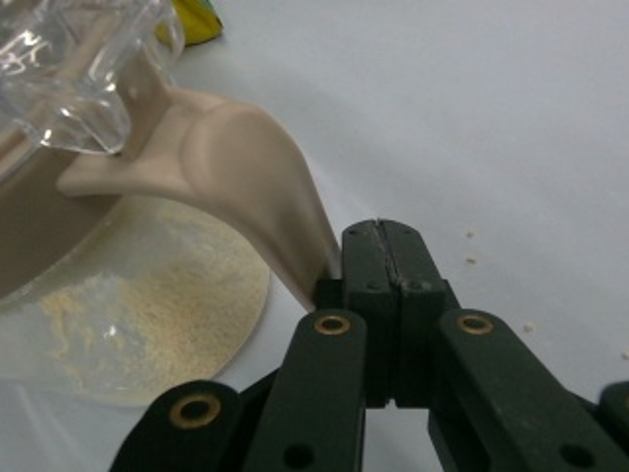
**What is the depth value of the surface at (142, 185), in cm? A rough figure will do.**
About 8cm.

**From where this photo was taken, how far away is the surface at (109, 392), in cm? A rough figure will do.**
Somewhere near 14cm.

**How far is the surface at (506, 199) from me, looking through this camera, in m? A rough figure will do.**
Estimated at 0.15m.

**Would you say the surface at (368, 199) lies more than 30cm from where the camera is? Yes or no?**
no

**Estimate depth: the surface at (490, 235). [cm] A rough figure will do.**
It's 14cm away.

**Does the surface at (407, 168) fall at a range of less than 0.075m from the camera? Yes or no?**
no

